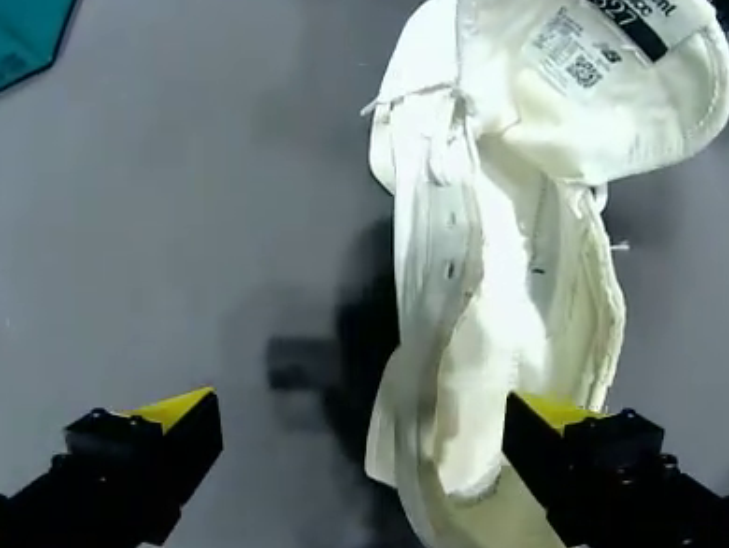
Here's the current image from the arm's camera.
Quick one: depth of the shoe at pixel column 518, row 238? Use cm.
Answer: 19
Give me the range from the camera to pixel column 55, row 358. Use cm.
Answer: 21
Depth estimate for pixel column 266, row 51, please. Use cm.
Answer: 22
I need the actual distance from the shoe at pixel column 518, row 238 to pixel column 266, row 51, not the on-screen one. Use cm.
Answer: 19
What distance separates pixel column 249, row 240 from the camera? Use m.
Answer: 0.22
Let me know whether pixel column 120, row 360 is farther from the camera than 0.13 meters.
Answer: yes
